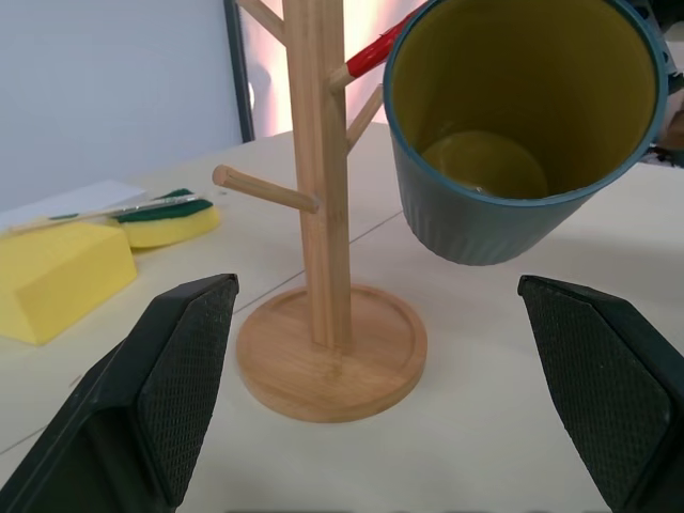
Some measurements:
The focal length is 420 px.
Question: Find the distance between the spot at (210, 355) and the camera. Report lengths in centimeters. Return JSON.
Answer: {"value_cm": 8.3}

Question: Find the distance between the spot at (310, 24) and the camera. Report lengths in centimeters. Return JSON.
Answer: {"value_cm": 17.9}

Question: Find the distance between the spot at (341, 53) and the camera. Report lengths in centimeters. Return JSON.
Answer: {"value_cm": 19.1}

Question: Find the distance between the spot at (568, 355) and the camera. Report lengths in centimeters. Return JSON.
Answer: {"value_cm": 8.2}

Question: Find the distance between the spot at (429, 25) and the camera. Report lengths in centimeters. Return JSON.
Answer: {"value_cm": 11.7}

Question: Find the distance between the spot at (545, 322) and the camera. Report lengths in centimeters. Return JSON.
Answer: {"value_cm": 9.2}

